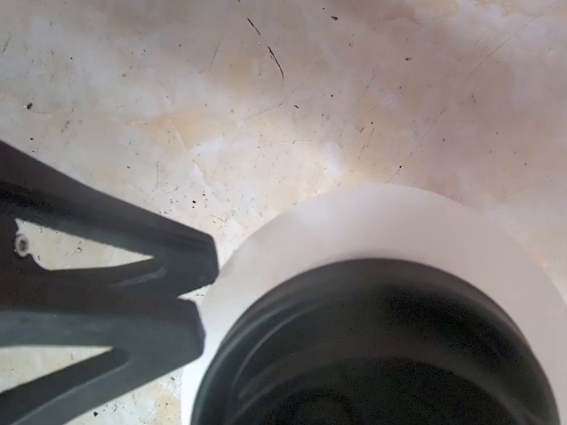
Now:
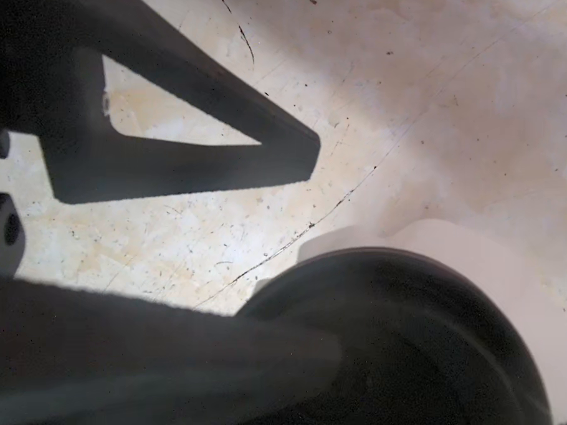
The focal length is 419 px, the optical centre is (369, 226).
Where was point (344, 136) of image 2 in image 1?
[370, 140]
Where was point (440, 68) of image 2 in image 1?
[457, 68]
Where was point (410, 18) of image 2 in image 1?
[426, 24]
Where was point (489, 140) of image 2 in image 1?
[507, 132]
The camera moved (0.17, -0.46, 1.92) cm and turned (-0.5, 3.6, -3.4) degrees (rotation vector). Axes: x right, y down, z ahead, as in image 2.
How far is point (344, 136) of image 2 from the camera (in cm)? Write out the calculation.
In image 1: (370, 140)
Lens distortion: small, but non-square pixels can throw off triangulation
Estimated depth ≈ 27.8 cm
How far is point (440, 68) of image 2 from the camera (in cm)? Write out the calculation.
In image 1: (457, 68)
Lens distortion: small, but non-square pixels can throw off triangulation
Estimated depth ≈ 27.9 cm
